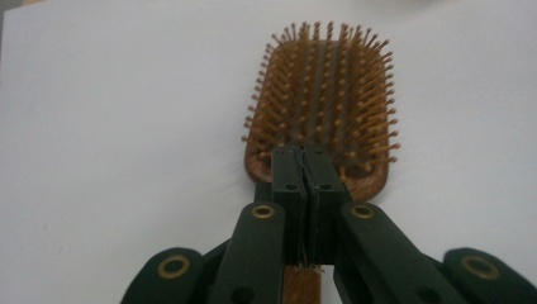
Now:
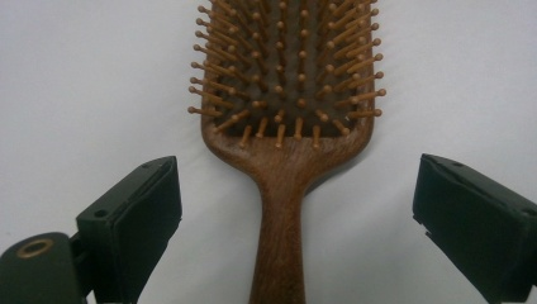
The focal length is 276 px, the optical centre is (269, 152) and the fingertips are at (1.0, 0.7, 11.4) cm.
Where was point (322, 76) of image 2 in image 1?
[350, 128]
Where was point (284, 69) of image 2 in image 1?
[323, 117]
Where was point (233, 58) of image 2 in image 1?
[285, 105]
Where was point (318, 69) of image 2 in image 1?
[348, 123]
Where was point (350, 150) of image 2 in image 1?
[368, 190]
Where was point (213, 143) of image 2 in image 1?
[253, 171]
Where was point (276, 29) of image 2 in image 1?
[320, 89]
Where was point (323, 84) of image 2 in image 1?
[351, 132]
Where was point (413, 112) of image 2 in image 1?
[419, 173]
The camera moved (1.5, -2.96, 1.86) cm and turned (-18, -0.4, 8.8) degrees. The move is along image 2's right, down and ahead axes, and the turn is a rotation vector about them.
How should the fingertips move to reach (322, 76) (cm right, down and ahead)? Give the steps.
In image 1: (350, 128)
Lens distortion: small
With the camera's turn undone = (350, 128) rotated by (18, 0.4, -8.8) degrees = (347, 21)
Shift in y = 21 - 76 = -55 px
Pixels from centre = 21 - 152 = -131 px
Depth = (focal length * move down - pixels from centre * move ahead) / shift = (276 * (-2.96) - (-131) * 1.86) / (-55) = (-816.96 - (-243.66)) / (-55) = -573.3 / (-55) = 10.4 cm
Right of the camera = (x - centre x) * depth / focal length = (322 - 269) * 10.4 / 276 = 2.0 cm
Down from the camera = (y - centre y) * depth / focal length = (76 - 152) * 10.4 / 276 = -2.9 cm
From the fingertips = (right, down, depth) - fingertips = (2.0, -2.9, 10.4) - (1.0, 0.7, 11.4) = (1.0, -3.6, -1.0) cm
Is that point where the fingertips would close? no
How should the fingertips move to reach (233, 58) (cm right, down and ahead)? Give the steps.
In image 1: (285, 105)
Lens distortion: small
With the camera's turn undone = (285, 105) rotated by (18, 0.4, -8.8) degrees = (273, 5)
Shift in y = 5 - 58 = -53 px
Pixels from centre = 5 - 152 = -147 px
Depth = (focal length * move down - pixels from centre * move ahead) / shift = (276 * (-2.96) - (-147) * 1.86) / (-53) = (-816.96 - (-273.42)) / (-53) = -543.54 / (-53) = 10.3 cm
Right of the camera = (x - centre x) * depth / focal length = (233 - 269) * 10.3 / 276 = -1.3 cm
Down from the camera = (y - centre y) * depth / focal length = (58 - 152) * 10.3 / 276 = -3.5 cm
From the fingertips = (right, down, depth) - fingertips = (-1.3, -3.5, 10.3) - (1.0, 0.7, 11.4) = (-2.3, -4.2, -1.1) cm
Is that point where the fingertips would close? no
